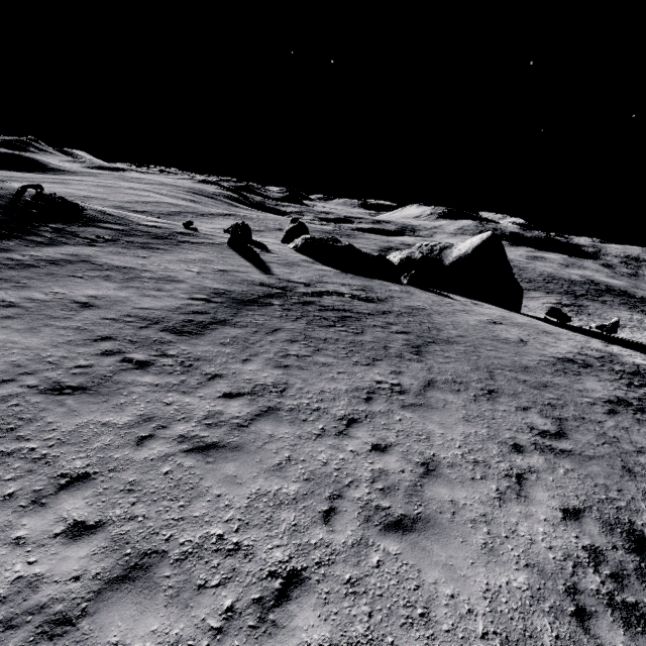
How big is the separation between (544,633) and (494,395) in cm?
727

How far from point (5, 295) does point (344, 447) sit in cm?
1363

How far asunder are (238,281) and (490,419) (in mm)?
13788

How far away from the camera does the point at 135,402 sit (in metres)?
7.86

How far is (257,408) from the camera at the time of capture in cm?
840

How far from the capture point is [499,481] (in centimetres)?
737

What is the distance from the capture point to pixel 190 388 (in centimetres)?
873

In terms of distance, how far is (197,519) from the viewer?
5.42 m

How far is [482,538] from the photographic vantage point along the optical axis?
596cm

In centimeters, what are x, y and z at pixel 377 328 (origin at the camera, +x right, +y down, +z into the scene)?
(252, 26, 1509)

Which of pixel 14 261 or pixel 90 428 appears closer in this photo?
pixel 90 428

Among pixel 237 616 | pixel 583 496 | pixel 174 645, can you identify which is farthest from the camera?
pixel 583 496

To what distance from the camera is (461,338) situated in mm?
15773

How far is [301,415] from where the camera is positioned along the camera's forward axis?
8.43m

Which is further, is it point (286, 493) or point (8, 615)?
point (286, 493)

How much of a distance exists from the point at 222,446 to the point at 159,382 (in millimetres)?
3050

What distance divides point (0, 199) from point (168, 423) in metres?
25.6

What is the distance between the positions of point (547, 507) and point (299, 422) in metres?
5.73

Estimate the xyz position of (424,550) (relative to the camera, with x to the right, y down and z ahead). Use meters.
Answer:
(1.75, 3.92, 5.56)

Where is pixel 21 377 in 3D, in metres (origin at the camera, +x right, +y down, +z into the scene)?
(-7.49, 1.34, 8.03)

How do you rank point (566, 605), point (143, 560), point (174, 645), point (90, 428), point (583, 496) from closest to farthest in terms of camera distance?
point (174, 645) → point (143, 560) → point (566, 605) → point (90, 428) → point (583, 496)

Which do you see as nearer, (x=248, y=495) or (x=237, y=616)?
(x=237, y=616)

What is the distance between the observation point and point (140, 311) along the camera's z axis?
1266 centimetres
